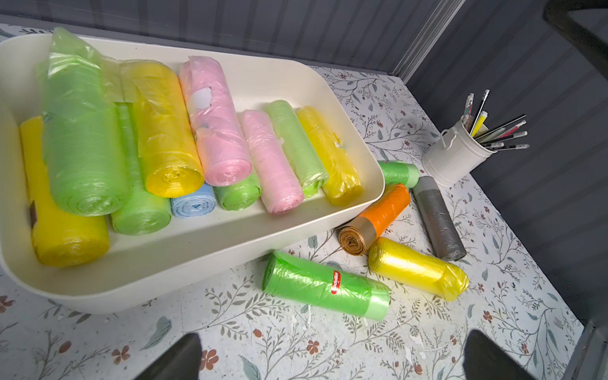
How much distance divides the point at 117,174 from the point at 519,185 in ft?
2.415

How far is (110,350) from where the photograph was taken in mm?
234

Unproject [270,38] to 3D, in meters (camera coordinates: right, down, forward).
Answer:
(-0.066, -0.291, 0.559)

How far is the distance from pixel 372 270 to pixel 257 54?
1.511ft

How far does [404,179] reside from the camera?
45.8 centimetres

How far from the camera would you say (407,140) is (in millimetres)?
588

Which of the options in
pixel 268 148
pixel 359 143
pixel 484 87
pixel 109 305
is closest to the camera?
pixel 109 305

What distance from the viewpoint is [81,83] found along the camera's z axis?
9.96 inches

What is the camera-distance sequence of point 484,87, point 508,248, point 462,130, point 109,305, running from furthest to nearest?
point 484,87, point 508,248, point 462,130, point 109,305

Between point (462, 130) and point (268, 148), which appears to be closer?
point (268, 148)

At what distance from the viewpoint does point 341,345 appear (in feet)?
0.985

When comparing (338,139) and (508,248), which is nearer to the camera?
(338,139)

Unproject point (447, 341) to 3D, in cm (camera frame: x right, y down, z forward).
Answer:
(20.3, 19.9, 35.0)

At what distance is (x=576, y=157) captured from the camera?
48.2cm

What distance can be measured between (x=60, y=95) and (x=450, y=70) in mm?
765

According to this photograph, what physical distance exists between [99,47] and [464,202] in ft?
2.091

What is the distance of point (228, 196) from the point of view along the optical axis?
305 millimetres

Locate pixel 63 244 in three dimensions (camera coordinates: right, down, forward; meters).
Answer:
(-0.185, 0.040, 0.226)

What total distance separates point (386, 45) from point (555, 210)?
54.4 cm

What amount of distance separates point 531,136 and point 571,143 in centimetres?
7.0

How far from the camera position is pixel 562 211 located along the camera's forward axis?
511 millimetres

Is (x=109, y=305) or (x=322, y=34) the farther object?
(x=322, y=34)

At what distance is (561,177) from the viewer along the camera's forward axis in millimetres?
505
